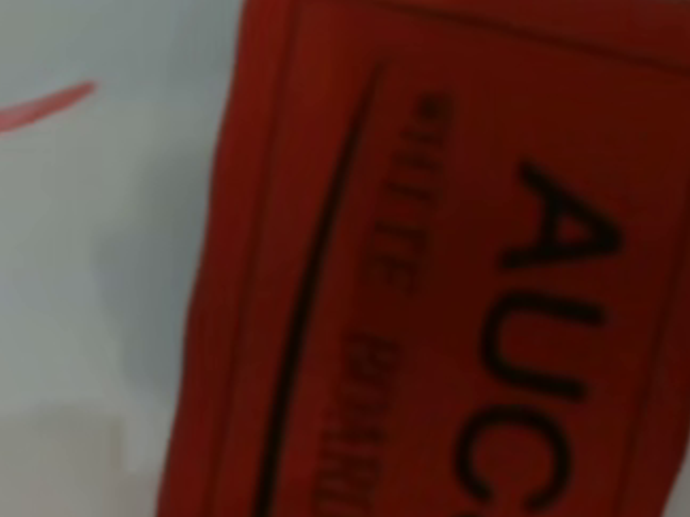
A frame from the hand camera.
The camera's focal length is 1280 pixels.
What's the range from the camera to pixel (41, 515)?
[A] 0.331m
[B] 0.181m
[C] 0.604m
B
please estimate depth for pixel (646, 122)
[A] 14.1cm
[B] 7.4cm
A
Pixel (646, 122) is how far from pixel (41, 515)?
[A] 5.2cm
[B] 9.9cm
B
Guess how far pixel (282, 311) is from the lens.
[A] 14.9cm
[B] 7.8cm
A
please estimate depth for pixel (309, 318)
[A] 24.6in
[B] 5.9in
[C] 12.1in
B
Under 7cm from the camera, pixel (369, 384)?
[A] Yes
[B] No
B
